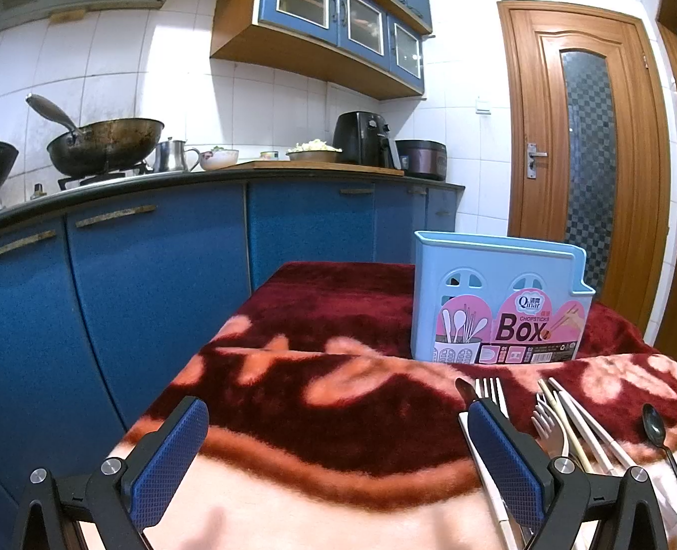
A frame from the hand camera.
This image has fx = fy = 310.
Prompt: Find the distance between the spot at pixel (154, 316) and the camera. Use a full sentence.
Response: The spot at pixel (154, 316) has a depth from the camera of 20.2 in.

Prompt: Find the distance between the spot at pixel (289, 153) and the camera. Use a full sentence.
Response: The spot at pixel (289, 153) has a depth from the camera of 41.6 in.

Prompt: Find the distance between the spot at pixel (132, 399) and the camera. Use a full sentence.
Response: The spot at pixel (132, 399) has a depth from the camera of 19.1 in.

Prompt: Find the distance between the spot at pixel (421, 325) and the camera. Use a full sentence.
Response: The spot at pixel (421, 325) has a depth from the camera of 10.4 in.

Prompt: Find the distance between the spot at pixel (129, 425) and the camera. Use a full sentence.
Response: The spot at pixel (129, 425) has a depth from the camera of 18.9 in.

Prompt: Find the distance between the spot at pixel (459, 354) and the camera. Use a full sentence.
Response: The spot at pixel (459, 354) has a depth from the camera of 10.1 in.

